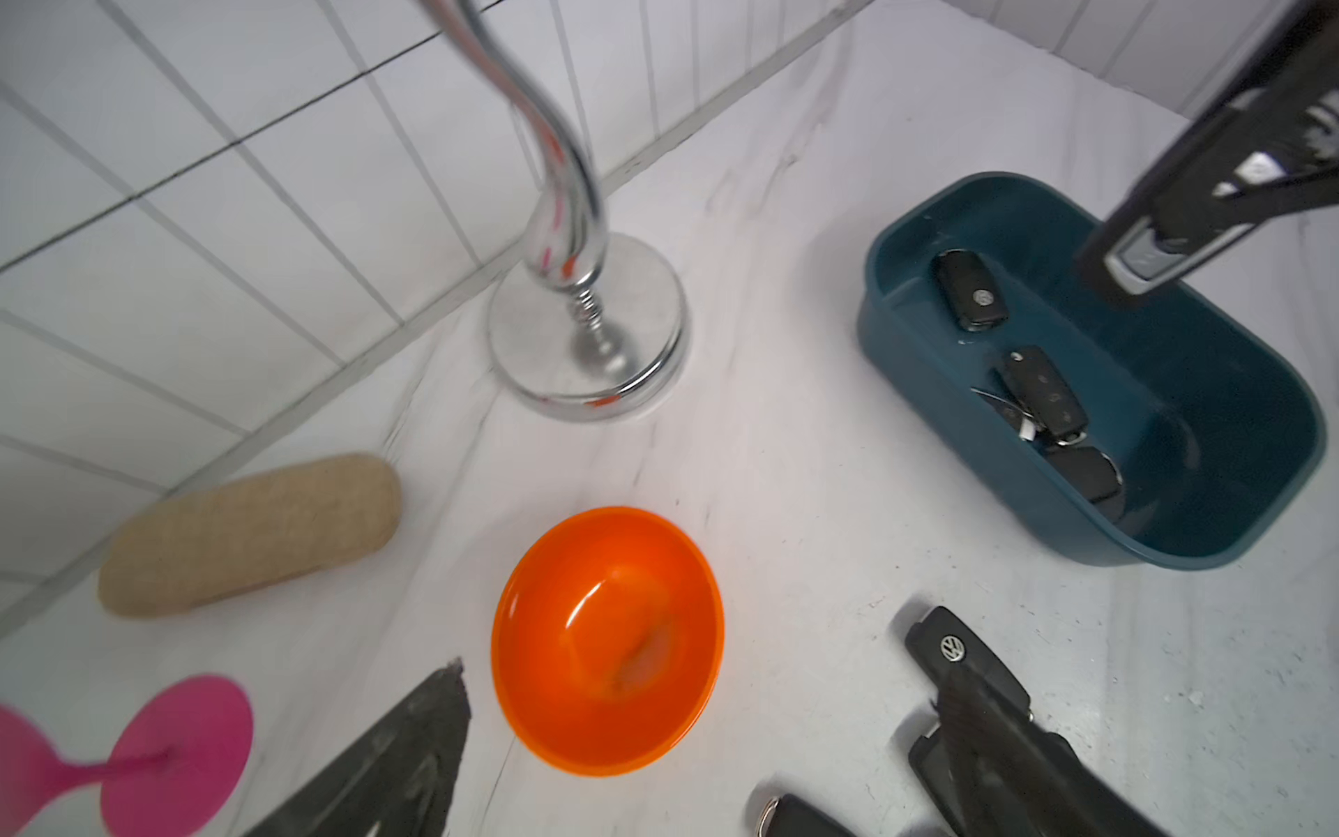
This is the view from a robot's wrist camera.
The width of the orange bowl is 0.107 m.
